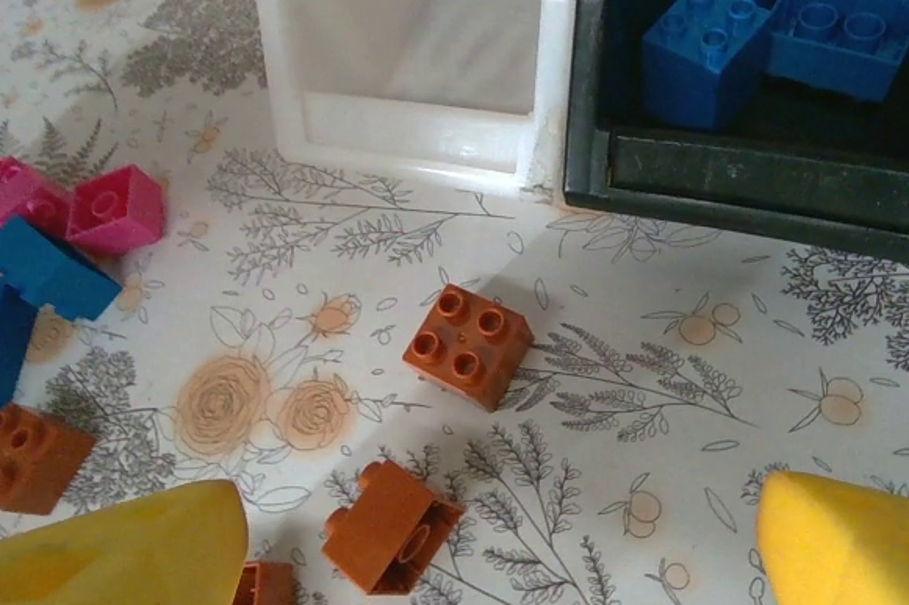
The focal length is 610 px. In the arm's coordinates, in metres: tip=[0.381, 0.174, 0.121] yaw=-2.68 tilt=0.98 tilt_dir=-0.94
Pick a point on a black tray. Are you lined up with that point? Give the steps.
Black tray: pixel (772, 183)
Spot straight below the gripper: (585, 565)
Error right in the image ≈ 0.070 m
Error up in the image ≈ 0.097 m
Image right, in the arm's axes = (cos(yaw), sin(yaw)) = (cos(-2.68), sin(-2.68)) = (-0.895, -0.445)
Image up, in the arm's axes = (-sin(yaw), cos(yaw)) = (0.445, -0.895)
Move = error right × image right + error up × image up = 0.070 × (-0.895, -0.445) + 0.097 × (0.445, -0.895) = (-0.019, -0.118) m
New position = tip + move = (0.381, 0.174) + (-0.019, -0.118) = (0.362, 0.056) m
Length of the move = √((-0.019)² + (-0.118)²) = 0.120 m
Lined up (within 0.02 m)? 0.120 ≥ 0.02, so no
